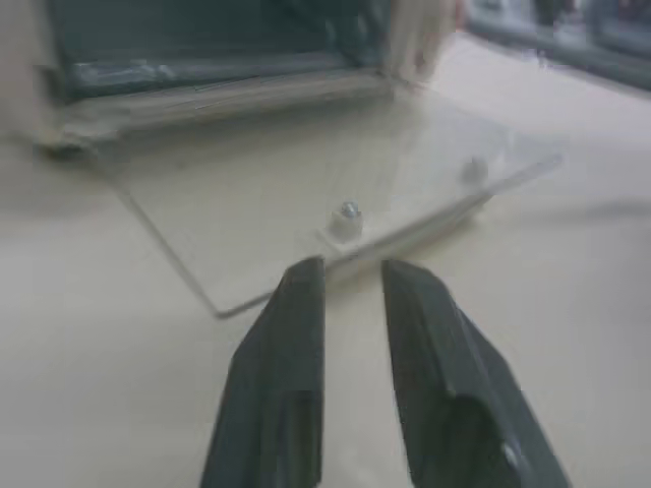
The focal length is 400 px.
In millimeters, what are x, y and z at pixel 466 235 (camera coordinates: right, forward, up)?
(76, 217, 6)

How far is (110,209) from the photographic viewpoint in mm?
183

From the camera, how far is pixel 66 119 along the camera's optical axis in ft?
0.637

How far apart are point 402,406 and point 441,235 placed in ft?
0.502

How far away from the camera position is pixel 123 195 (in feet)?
0.627

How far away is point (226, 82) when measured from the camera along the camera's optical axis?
0.240 metres

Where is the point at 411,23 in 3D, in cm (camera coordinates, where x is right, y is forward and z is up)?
(6.8, 31.5, 17.6)

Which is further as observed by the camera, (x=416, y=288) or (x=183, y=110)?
(x=183, y=110)

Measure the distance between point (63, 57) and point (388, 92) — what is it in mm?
225

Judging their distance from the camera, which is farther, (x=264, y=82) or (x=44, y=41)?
(x=264, y=82)

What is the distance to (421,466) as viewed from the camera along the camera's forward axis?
65 millimetres

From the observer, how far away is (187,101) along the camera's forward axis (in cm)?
21.8

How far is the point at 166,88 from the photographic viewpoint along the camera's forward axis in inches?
8.70

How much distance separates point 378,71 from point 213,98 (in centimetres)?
14.6

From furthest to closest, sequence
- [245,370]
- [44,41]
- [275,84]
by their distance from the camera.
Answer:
[275,84], [44,41], [245,370]

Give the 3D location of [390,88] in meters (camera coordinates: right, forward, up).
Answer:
(0.052, 0.323, 0.127)

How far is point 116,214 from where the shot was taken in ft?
0.596

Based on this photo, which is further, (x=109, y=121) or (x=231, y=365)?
(x=109, y=121)

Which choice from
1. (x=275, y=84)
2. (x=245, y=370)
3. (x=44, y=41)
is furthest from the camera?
(x=275, y=84)

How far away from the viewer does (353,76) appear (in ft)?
0.937

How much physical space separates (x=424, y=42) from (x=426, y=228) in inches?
7.73

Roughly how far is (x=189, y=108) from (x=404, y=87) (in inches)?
7.53

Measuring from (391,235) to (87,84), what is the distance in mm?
168
